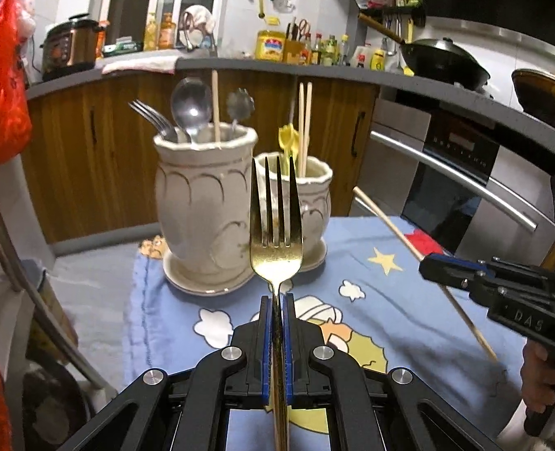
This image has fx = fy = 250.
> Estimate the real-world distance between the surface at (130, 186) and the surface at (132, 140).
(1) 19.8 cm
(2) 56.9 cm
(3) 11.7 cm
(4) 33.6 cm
1
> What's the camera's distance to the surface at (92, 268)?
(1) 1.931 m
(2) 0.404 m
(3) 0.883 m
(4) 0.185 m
3
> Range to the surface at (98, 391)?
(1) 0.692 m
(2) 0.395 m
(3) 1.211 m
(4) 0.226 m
2
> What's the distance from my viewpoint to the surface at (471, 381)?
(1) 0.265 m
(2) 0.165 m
2
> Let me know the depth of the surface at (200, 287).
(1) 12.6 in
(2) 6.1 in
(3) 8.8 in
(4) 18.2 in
3
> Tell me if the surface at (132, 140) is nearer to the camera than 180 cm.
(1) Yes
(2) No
1
